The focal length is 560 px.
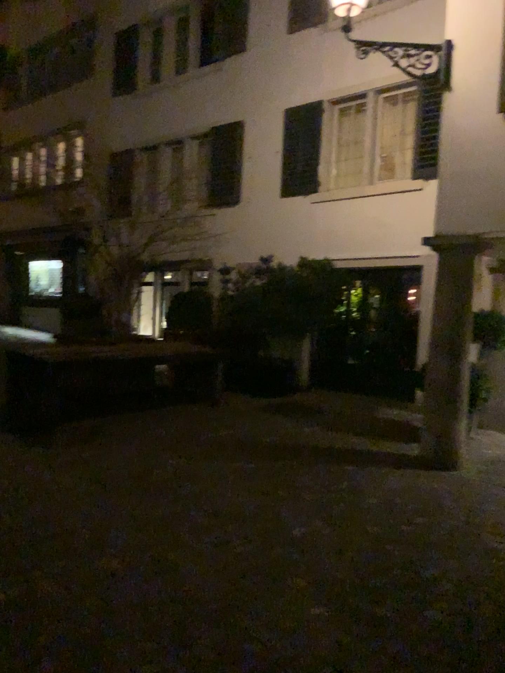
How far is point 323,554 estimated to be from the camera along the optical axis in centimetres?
338

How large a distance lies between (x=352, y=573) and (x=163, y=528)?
1.22 metres

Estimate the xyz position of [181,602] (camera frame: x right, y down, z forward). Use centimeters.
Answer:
(-34, 134, 272)

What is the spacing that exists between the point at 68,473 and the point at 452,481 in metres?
3.31

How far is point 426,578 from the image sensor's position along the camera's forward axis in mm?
3141

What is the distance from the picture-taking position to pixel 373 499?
4.36m

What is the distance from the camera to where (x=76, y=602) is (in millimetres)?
2635

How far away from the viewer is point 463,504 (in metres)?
4.37

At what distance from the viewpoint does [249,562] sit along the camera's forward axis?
3.22m

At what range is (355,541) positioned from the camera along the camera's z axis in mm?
3584

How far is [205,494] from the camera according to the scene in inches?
167

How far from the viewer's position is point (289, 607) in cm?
278

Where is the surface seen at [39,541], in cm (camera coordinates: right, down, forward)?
(-123, 123, 321)

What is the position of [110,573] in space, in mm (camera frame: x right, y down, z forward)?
(-744, 1288, 2930)
